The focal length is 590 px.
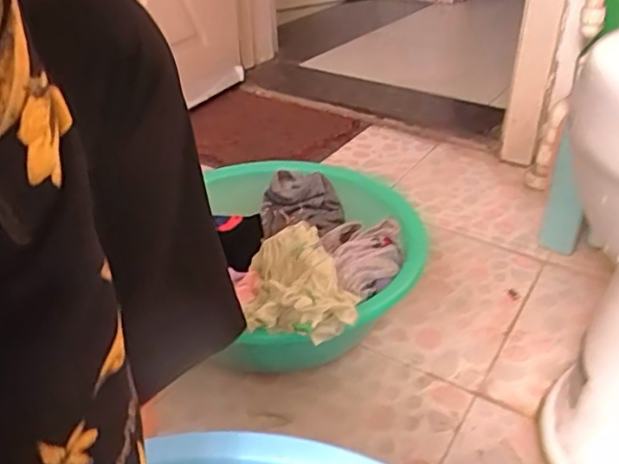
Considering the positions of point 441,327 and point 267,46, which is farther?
point 267,46

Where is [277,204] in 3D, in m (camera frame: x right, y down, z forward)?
(-0.045, -0.039, 0.850)

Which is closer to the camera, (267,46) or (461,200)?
(461,200)

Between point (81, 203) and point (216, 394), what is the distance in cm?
47.2

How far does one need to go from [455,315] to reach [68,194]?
2.085 feet

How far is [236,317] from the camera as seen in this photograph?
1.561 feet

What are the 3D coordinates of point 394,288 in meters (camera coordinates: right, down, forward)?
(0.096, 0.064, 0.660)

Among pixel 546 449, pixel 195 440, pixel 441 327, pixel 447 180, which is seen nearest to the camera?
pixel 195 440

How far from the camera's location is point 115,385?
0.933ft

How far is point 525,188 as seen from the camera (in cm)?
104.5

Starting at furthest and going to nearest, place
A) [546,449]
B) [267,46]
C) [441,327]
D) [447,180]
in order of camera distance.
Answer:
1. [267,46]
2. [447,180]
3. [441,327]
4. [546,449]

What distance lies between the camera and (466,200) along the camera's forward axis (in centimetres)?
101.3

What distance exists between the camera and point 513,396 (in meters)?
0.672

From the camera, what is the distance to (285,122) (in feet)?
4.499

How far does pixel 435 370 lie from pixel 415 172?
523 millimetres

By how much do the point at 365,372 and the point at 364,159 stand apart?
21.66 inches

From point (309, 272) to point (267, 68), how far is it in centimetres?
110.8

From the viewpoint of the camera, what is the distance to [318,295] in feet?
1.846

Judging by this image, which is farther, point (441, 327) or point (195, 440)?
point (441, 327)

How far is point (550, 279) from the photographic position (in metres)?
0.843

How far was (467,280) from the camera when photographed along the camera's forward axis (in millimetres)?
854

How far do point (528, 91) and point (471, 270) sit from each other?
15.88 inches

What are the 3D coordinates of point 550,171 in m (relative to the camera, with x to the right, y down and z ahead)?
(0.422, -0.106, 1.007)
